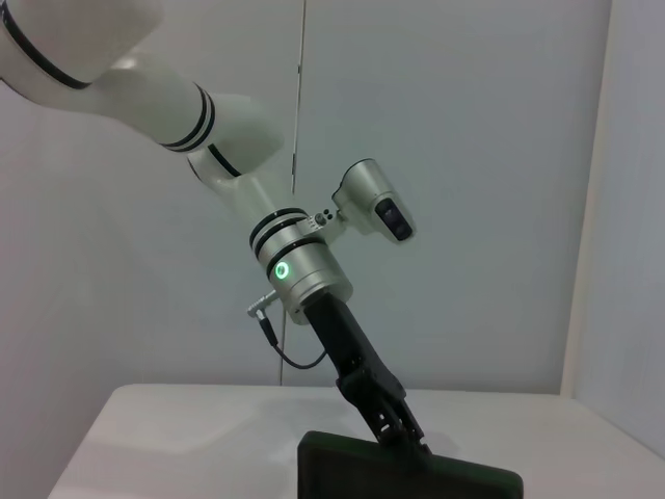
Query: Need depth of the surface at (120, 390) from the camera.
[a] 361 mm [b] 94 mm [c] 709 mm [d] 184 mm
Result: [c]
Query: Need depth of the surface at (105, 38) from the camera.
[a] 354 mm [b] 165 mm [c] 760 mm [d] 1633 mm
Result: [a]
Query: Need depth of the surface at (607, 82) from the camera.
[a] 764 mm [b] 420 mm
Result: [a]
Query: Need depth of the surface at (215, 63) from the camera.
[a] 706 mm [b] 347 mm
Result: [a]
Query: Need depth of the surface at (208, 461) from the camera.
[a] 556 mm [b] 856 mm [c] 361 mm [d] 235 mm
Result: [a]
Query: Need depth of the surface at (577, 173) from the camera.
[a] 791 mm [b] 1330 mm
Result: [a]
